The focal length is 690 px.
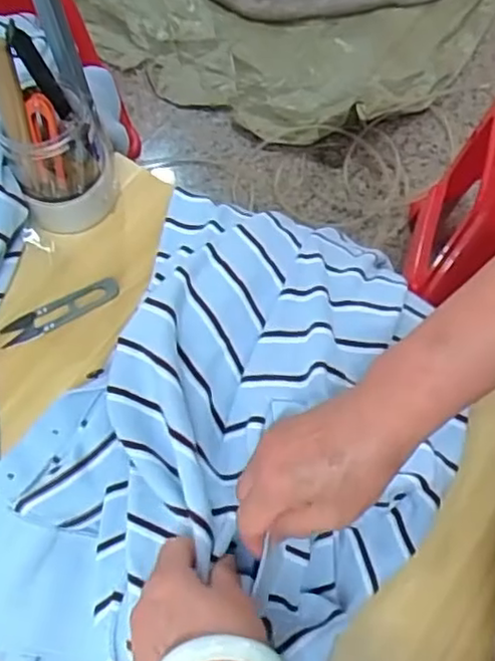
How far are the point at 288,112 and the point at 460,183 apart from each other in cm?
42.0

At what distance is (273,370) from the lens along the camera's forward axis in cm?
49.1

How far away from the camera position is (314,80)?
1.54 m

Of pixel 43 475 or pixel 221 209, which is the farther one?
pixel 221 209

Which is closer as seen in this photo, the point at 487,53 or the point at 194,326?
the point at 194,326

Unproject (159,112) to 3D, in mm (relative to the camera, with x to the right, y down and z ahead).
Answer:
(-200, -494, 1532)

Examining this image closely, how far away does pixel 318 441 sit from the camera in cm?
37.3

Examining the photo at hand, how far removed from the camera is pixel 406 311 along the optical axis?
0.54 meters

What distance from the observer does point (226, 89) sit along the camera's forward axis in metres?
1.55

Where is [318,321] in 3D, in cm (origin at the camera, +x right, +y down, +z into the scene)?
(5.1, -0.6, 49.7)

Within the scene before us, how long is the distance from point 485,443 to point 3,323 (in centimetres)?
38.4

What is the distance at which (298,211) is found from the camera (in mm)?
1442

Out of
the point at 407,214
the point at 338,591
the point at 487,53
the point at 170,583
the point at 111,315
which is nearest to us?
the point at 170,583

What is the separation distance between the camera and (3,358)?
0.54 m

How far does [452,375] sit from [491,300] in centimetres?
4.1

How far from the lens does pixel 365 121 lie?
1438 millimetres

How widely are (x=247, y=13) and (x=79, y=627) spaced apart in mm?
1533

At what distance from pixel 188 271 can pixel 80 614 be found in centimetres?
25.0

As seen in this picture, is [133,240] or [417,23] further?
[417,23]

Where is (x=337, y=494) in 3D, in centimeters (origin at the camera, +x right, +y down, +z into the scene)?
(4.7, 8.6, 36.8)

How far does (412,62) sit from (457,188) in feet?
1.25

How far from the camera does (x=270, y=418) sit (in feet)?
1.55

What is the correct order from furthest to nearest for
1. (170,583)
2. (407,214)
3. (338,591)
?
(407,214) → (338,591) → (170,583)
